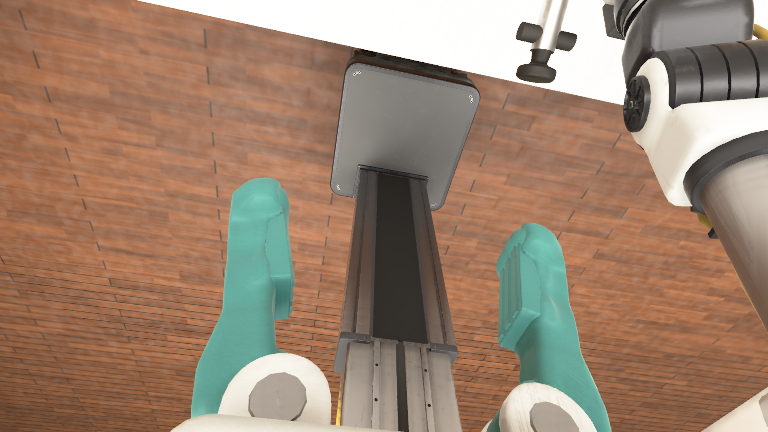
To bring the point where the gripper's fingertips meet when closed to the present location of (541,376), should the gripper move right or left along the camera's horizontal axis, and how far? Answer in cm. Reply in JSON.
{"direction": "right", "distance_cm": 2.9}

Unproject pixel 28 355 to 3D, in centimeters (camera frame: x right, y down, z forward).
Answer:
(-216.8, 85.1, 218.9)

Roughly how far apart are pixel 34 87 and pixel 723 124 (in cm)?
182.9

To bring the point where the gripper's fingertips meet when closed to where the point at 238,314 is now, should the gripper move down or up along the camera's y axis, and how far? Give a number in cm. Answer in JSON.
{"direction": "down", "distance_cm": 1.7}

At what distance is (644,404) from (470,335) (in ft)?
5.013

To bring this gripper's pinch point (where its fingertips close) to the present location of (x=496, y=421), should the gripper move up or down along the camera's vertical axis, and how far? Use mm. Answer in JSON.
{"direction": "down", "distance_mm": 37}

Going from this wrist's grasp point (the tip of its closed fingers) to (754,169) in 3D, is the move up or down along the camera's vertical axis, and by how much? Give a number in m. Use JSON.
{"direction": "up", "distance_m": 0.025}

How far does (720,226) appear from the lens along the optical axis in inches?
6.88

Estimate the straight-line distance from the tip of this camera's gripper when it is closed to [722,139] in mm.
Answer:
177

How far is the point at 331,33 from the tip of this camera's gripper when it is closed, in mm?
460

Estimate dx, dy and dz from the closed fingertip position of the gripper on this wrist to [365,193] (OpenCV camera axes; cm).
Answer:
(-6.0, -7.0, 93.7)

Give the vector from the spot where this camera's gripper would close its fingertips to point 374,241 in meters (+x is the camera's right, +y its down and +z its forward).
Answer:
(-0.028, 0.059, 0.753)

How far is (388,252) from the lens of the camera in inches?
33.63

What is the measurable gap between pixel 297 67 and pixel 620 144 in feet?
4.094

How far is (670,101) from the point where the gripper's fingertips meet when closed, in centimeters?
20.3

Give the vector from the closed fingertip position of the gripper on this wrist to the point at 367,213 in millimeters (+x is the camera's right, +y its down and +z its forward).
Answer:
(-50, -10, 847)

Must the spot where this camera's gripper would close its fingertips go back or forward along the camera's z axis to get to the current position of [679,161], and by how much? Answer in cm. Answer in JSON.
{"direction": "forward", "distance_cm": 7.6}

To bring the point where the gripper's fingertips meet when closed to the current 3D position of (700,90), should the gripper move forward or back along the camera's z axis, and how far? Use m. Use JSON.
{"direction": "forward", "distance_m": 0.083}

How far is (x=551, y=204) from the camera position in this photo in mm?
1553

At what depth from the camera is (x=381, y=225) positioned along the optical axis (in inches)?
36.89
